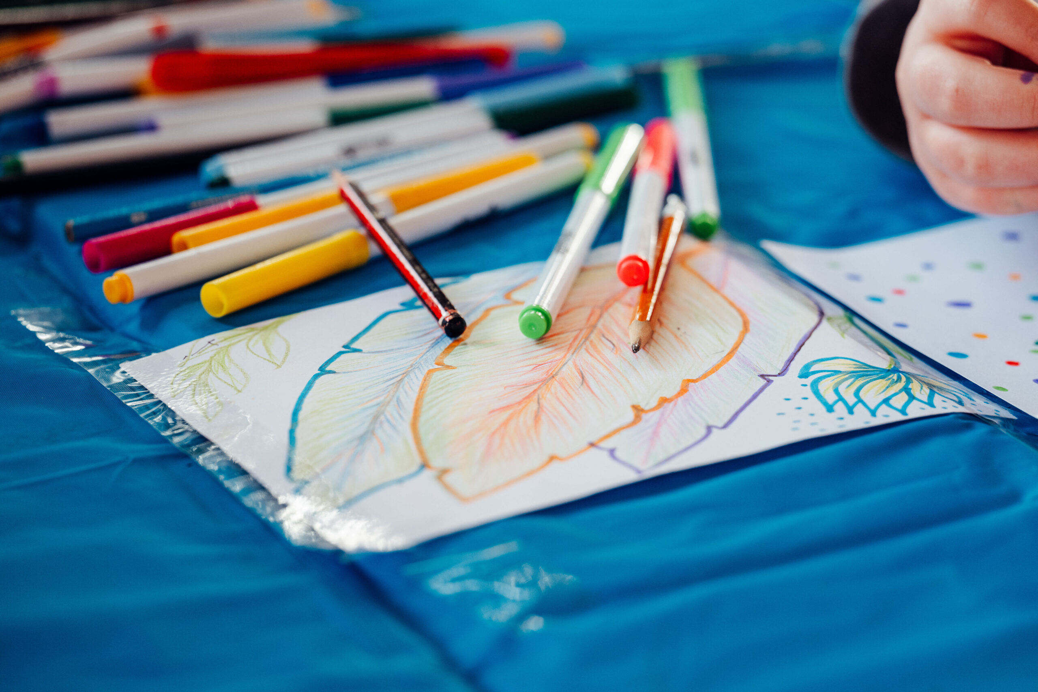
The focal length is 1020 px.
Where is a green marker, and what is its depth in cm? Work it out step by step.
Position in the image: (581, 226)
Edge pixels: (529, 336), (633, 125)
Apparent size = √((633 - 529)² + (336 - 125)²) = 235 px
Real size ≈ 6.5 cm
Distance from the camera = focal length × real size / apparent size = 1020 × 6.5 / 235 = 28.2 cm
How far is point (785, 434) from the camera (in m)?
0.217
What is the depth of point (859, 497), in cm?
20.6
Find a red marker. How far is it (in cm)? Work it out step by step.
Position in the image: (303, 64)
Edge pixels: (151, 73), (509, 52)
Apparent size = √((509 - 151)² + (73 - 52)²) = 359 px
Real size ≈ 13.0 cm
Distance from the camera = focal length × real size / apparent size = 1020 × 13.0 / 359 = 36.9 cm
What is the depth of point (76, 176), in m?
0.305
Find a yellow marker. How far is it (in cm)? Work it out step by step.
Position in the image: (380, 201)
Edge pixels: (171, 242), (539, 158)
Apparent size = √((539 - 171)² + (242 - 158)²) = 377 px
Real size ≈ 10.6 cm
Distance from the camera = focal length × real size / apparent size = 1020 × 10.6 / 377 = 28.7 cm
